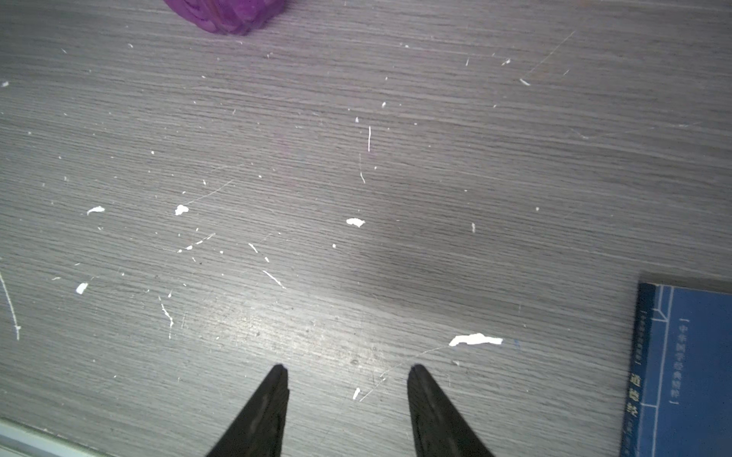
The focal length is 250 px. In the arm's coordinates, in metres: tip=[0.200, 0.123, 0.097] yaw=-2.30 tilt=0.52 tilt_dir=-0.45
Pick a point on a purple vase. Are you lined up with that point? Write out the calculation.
Purple vase: at (219, 16)
Where the gripper would land: (368, 311)
Offset right in the image ≈ -0.102 m
Offset up in the image ≈ 0.196 m
Image right, in the arm's axes = (cos(yaw), sin(yaw)) = (cos(-2.30), sin(-2.30)) = (-0.666, -0.746)
Image up, in the arm's axes = (-sin(yaw), cos(yaw)) = (0.746, -0.666)
Move = offset right × image right + offset up × image up = -0.102 × (-0.666, -0.746) + 0.196 × (0.746, -0.666) = (0.214, -0.054) m
Target = tip + move = (0.200, 0.123) + (0.214, -0.054) = (0.414, 0.069) m
Length of the move = √(0.214² + (-0.054)²) = 0.221 m
Lined up (within 0.02 m)? 0.221 ≥ 0.02, so no
